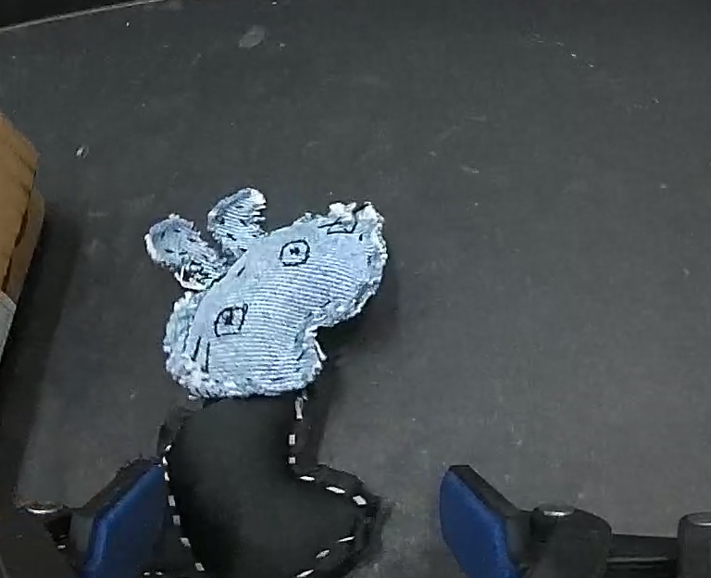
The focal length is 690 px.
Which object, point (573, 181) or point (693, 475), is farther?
point (573, 181)

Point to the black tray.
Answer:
(607, 163)

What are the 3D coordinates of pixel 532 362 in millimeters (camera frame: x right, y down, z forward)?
(44, 18, 167)

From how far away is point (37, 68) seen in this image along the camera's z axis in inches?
10.10

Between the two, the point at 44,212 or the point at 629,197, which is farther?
the point at 44,212

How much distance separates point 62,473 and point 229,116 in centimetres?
12.5

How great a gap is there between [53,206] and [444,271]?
0.132 meters

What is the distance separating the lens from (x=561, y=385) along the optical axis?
6.42 inches

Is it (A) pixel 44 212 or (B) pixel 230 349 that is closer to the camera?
(B) pixel 230 349

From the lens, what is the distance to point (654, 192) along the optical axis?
18.4 cm

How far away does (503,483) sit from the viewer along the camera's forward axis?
154 mm

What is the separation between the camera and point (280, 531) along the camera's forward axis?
5.67 inches

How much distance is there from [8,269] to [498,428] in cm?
14.6

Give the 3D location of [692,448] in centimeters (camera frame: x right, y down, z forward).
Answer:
(8.3, 3.8, 15.0)

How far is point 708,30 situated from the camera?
0.682 ft

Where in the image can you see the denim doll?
[260, 404]

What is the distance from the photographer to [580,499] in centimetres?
14.9

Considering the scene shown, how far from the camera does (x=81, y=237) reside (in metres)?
0.207

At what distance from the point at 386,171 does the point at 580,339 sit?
74 millimetres
